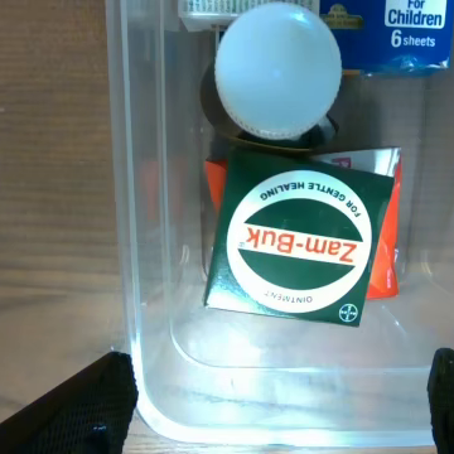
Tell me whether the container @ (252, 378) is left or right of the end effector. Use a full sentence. Relative to the end effector, the container @ (252, 378) falls on the left.
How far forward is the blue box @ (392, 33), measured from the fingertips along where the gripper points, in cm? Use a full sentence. Ignoring sideways offset, the blue box @ (392, 33) is ahead of the fingertips along the approach axis by 11.8 centimeters.
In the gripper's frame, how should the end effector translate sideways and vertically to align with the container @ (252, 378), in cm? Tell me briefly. It's 1.1 centimeters to the left and 11.1 centimeters down.
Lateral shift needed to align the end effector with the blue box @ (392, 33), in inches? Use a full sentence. The lateral move that lines the hand up with the blue box @ (392, 33) is 2.0 inches to the right.
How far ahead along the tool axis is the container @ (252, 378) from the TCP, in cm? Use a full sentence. The remaining forward travel before the fingers are even with the container @ (252, 378) is 10.4 centimeters.
